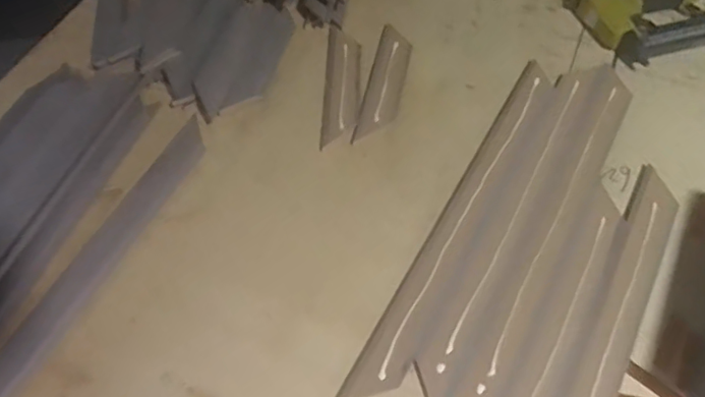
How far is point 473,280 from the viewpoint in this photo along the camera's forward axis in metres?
0.62

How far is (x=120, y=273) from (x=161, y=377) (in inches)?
5.42

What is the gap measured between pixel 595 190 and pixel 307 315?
1.193 feet

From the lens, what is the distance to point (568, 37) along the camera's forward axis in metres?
0.83

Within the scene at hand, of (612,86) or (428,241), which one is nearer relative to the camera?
(428,241)

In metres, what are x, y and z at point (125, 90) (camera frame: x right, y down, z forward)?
(-0.299, -0.143, 0.739)

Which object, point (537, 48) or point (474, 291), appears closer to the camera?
point (474, 291)

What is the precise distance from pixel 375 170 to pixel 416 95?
134 millimetres

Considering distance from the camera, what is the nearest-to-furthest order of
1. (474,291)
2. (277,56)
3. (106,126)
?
(474,291) < (106,126) < (277,56)

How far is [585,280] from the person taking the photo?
617mm

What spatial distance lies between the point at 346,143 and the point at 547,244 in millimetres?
267

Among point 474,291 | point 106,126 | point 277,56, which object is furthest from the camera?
point 277,56

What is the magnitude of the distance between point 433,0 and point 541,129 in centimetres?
28.7

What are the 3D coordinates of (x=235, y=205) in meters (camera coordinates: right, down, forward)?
(-0.140, 0.008, 0.681)

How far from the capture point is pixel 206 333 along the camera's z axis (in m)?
0.59

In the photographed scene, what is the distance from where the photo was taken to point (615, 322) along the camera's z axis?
0.59 metres

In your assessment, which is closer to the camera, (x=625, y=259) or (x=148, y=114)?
(x=625, y=259)

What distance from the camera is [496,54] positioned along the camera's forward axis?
0.81 meters

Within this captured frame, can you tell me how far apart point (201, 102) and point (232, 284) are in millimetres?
255

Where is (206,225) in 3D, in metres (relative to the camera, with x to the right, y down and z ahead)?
(-0.172, 0.032, 0.664)

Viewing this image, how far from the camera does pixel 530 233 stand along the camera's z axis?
64.8cm

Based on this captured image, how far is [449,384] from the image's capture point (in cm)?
56.2

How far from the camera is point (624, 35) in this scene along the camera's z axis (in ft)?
2.62
